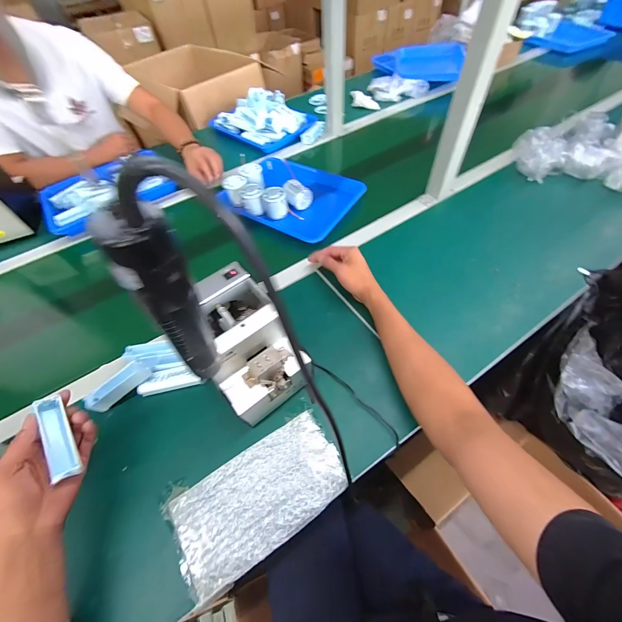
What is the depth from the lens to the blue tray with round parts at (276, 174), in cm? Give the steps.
Opposite edges: (221, 190), (338, 223)
Real size parallel to the image plane ≈ 30.9 cm
Size in pixels = sqrt((338 - 221)^2 + (223 - 190)^2) = 122 px
Focal length ≈ 280 px
Distance from the camera = focal length * real size / size in pixels = 280 * 30.9 / 122 = 70.9 cm
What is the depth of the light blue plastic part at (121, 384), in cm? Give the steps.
Opposite edges: (87, 409), (144, 366)
Real size parallel to the image plane ≈ 11.5 cm
Size in pixels = sqrt((144 - 87)^2 + (409 - 366)^2) = 71 px
Distance from the camera = focal length * real size / size in pixels = 280 * 11.5 / 71 = 45.4 cm
